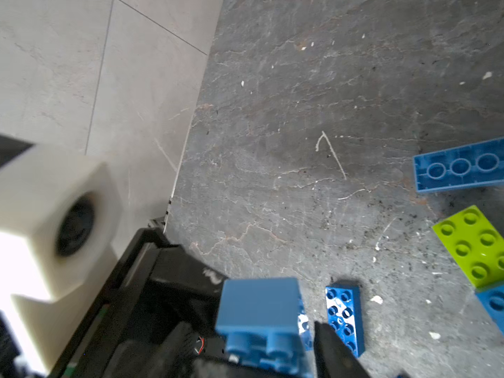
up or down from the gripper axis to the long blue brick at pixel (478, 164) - Up
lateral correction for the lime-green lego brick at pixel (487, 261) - Right
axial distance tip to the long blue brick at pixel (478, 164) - 12.0 centimeters
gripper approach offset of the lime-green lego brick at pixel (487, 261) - 7.2 centimeters
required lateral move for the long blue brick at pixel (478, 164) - Right
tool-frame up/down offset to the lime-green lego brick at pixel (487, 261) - Down 2.6 centimeters
